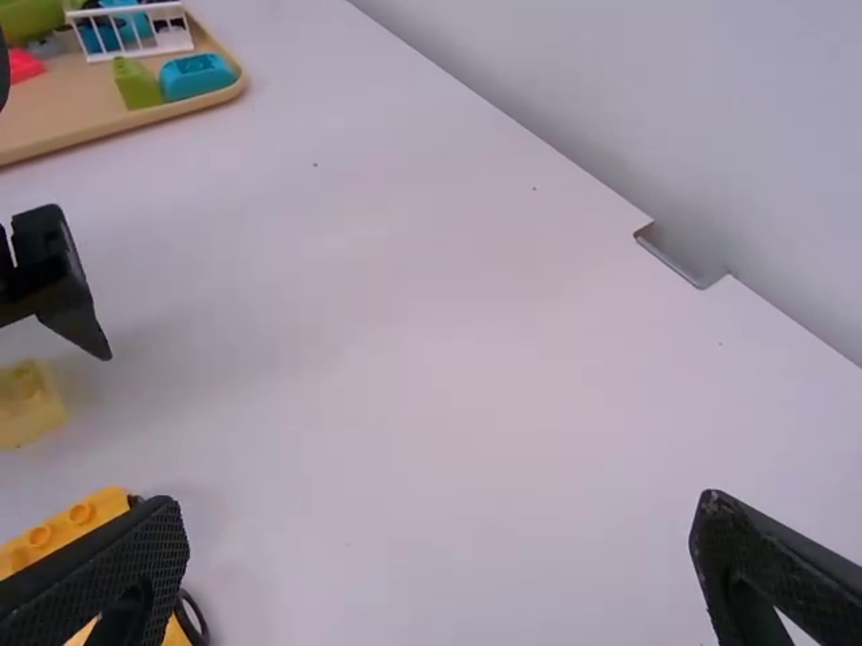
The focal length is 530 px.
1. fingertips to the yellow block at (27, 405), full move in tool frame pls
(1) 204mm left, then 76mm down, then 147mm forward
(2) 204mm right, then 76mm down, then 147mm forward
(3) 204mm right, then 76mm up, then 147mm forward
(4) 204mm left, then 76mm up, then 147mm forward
(1) 204mm left, then 76mm down, then 147mm forward
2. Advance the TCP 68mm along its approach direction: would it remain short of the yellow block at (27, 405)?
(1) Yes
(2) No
(1) Yes
